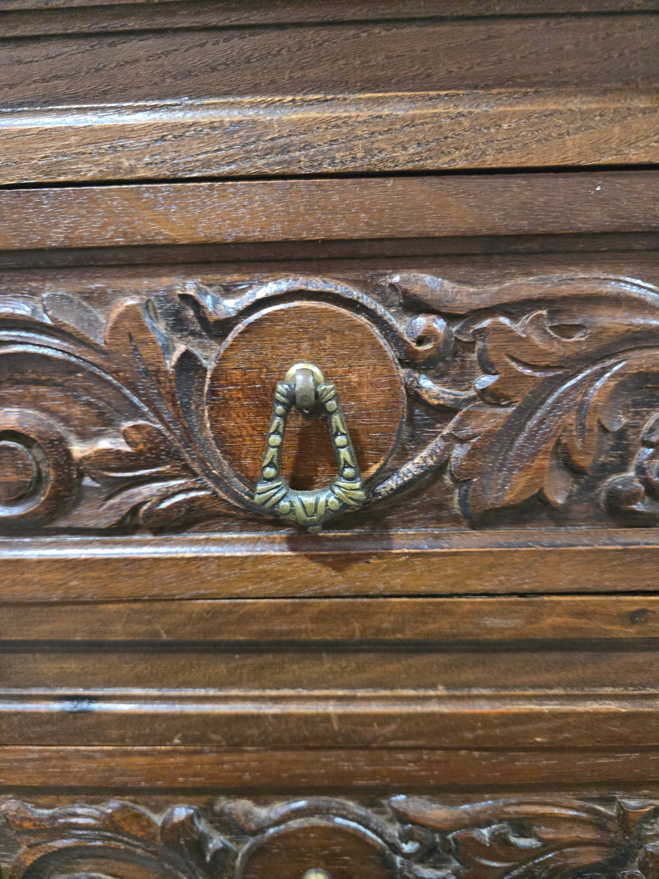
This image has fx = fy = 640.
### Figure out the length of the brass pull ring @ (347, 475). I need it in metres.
0.058 metres

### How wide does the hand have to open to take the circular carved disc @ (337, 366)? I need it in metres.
0.071 metres

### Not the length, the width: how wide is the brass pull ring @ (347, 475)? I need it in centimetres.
3.2 centimetres

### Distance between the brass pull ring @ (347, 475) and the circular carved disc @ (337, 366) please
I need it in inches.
1.6 inches

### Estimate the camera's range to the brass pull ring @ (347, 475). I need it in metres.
0.221 metres

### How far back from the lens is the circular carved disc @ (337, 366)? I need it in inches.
9.1 inches

